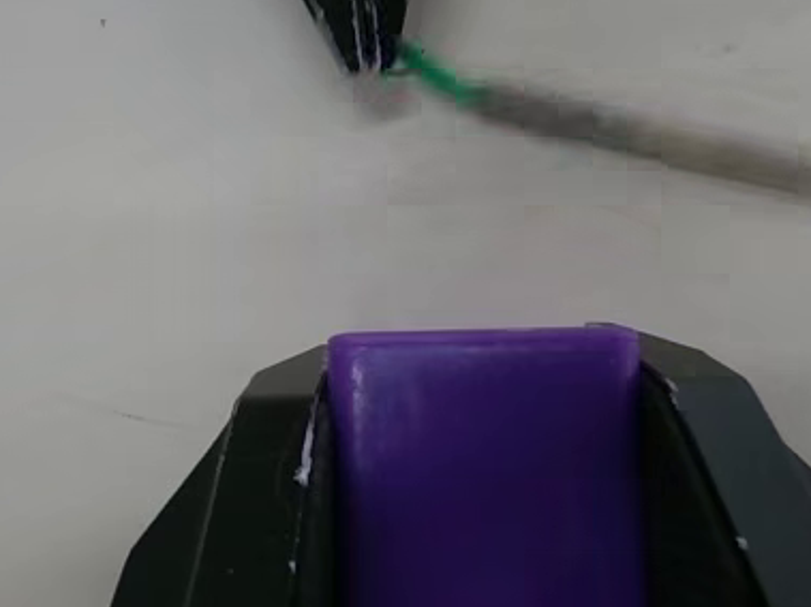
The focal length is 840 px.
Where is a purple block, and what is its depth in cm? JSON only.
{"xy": [488, 488], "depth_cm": 7.7}
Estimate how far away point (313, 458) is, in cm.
7.0
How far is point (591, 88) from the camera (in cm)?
11.5
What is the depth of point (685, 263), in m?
0.107
